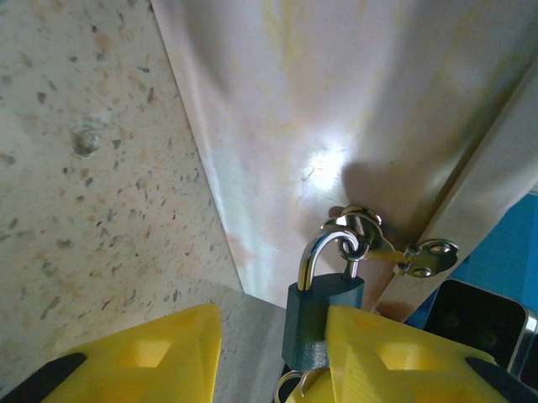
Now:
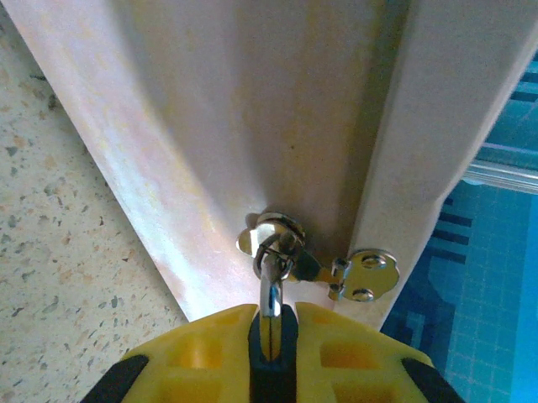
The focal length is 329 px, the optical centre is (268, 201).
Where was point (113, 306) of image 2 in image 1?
[174, 300]
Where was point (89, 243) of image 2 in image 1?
[163, 237]
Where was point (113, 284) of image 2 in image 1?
[176, 278]
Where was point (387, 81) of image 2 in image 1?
moved
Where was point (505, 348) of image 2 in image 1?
hidden
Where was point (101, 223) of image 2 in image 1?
[173, 217]
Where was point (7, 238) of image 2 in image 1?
[105, 231]
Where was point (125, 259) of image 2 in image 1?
[187, 253]
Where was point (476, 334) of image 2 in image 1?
hidden
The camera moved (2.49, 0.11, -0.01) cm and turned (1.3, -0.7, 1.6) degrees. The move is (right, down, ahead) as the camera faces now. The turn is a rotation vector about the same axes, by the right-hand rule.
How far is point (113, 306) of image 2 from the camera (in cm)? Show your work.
Match in image 1: (174, 300)
Lens distortion: small
Without the rotation = (174, 300) rotated by (-1.3, 0.7, -1.6) degrees = (181, 310)
Disparity in x = 181 - 113 = 68 px
Pixels from centre = 181 - 268 = -87 px
Depth = (focal length · move right - pixels from centre · move ahead) / disparity = (329 · 2.49 - (-87) · (-0.01)) / 68 = (819.21 - 0.87) / 68 = 818.34 / 68 = 12.0 cm
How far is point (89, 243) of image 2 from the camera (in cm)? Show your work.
Match in image 1: (163, 237)
Lens distortion: small
Without the rotation = (163, 237) rotated by (-1.3, 0.7, -1.6) degrees = (168, 247)
Disparity in x = 168 - 89 = 79 px
Pixels from centre = 168 - 268 = -100 px
Depth = (focal length · move right - pixels from centre · move ahead) / disparity = (329 · 2.49 - (-100) · (-0.01)) / 79 = (819.21 - 1) / 79 = 818.21 / 79 = 10.4 cm
